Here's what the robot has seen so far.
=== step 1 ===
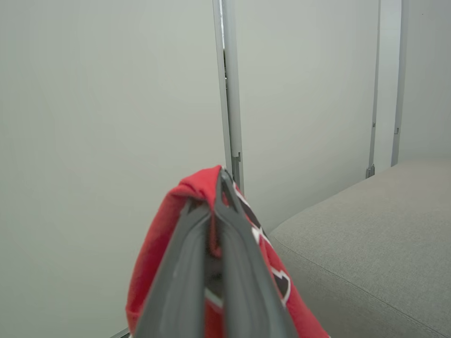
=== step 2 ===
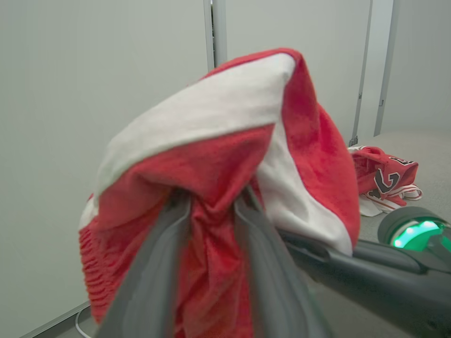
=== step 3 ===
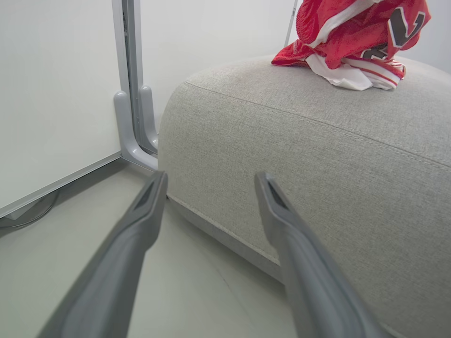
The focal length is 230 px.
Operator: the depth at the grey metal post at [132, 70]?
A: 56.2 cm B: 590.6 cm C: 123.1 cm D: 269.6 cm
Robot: A: 56.2 cm
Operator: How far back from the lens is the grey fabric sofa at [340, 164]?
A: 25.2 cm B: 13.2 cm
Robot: A: 25.2 cm
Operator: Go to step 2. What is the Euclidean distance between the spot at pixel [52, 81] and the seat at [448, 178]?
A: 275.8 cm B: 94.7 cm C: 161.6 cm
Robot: B: 94.7 cm
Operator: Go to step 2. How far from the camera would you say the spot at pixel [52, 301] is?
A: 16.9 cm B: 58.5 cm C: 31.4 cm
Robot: B: 58.5 cm
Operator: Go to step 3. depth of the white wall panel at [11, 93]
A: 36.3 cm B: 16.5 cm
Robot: A: 36.3 cm
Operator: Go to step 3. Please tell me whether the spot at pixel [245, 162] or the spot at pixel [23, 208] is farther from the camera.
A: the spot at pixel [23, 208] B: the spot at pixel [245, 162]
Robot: A: the spot at pixel [23, 208]
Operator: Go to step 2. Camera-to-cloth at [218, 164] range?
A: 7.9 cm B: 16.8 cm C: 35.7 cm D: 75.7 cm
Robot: A: 7.9 cm
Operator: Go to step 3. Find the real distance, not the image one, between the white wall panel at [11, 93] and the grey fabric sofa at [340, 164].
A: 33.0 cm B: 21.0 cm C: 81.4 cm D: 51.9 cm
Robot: D: 51.9 cm
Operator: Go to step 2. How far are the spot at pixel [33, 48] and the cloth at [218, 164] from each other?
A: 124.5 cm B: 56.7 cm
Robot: B: 56.7 cm
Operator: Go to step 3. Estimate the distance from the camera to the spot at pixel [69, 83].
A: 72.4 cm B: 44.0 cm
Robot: B: 44.0 cm
